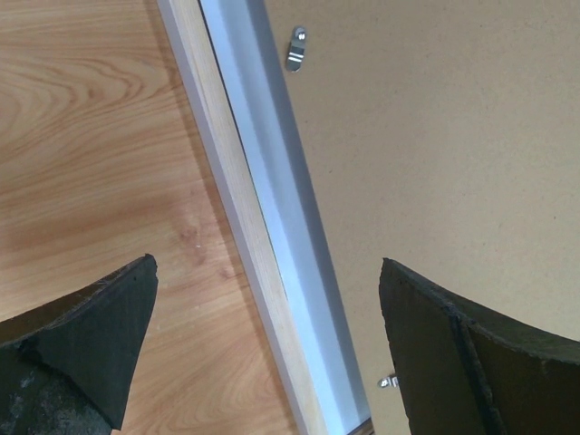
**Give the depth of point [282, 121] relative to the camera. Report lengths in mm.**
Around 255 millimeters.

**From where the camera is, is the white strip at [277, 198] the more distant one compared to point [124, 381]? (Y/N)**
Y.

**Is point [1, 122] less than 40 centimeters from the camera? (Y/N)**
Y.

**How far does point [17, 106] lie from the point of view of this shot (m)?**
Around 0.184 meters.

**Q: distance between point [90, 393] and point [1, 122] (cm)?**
Approximately 15.6 centimeters.

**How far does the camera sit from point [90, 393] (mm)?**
It's about 91 millimeters away.

